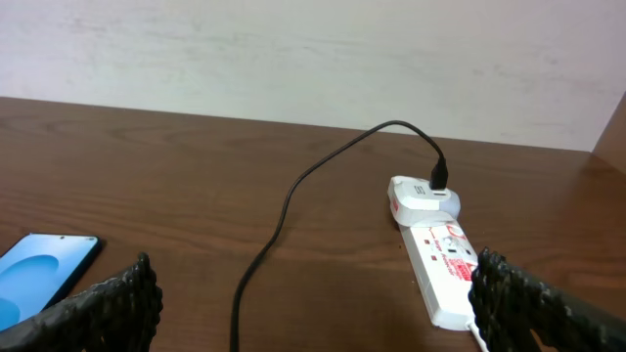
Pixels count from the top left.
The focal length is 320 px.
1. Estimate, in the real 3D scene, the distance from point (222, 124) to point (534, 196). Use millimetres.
about 514 millimetres
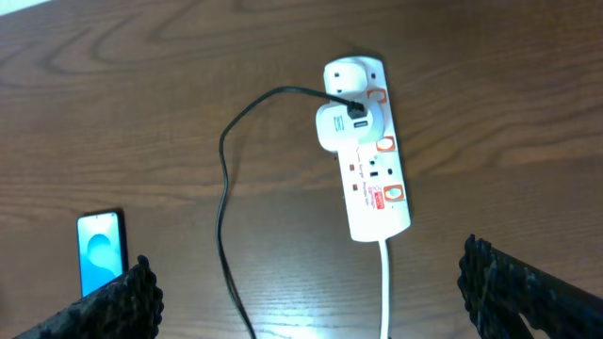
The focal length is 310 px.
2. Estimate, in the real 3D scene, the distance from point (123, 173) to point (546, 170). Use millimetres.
about 523 millimetres
